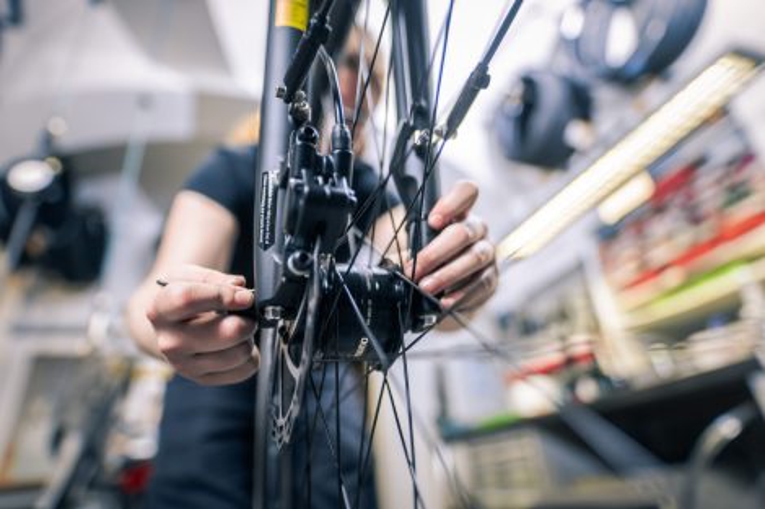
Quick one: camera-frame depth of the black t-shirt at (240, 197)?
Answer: roughly 862 mm
